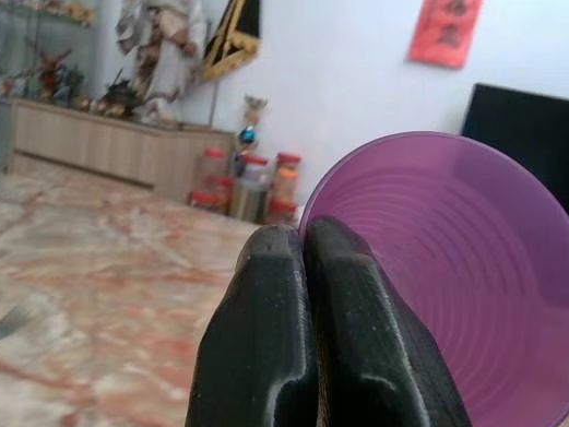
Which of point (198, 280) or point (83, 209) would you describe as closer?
point (198, 280)

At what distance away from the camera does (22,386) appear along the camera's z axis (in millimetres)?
383

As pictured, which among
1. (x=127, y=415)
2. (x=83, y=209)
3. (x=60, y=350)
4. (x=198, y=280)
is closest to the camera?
(x=127, y=415)

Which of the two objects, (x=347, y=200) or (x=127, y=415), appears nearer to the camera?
(x=347, y=200)

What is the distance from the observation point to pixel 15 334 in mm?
449

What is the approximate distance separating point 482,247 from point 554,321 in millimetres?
29

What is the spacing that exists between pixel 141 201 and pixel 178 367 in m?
0.704

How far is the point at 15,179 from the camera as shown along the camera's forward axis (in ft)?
3.398

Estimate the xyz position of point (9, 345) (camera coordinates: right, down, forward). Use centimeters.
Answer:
(-27.4, 13.2, 43.0)

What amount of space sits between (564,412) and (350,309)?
68mm

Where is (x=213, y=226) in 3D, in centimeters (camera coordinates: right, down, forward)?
(-16.2, 2.9, 101.0)

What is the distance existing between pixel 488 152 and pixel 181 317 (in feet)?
1.658

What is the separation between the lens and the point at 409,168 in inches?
5.18

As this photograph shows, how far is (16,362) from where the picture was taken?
0.410m

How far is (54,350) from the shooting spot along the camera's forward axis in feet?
1.444

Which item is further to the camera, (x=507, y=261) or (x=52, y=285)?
(x=52, y=285)

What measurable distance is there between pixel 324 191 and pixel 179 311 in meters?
0.496

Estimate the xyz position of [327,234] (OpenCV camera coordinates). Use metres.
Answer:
(0.008, 0.004, 0.089)

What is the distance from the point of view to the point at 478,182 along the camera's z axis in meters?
0.127

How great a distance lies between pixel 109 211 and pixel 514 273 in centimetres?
93.7

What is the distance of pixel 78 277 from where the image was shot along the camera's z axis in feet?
1.980

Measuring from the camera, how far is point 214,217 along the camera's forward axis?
3.575ft

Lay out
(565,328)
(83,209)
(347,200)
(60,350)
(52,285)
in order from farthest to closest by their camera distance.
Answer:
(83,209) > (52,285) > (60,350) > (347,200) > (565,328)
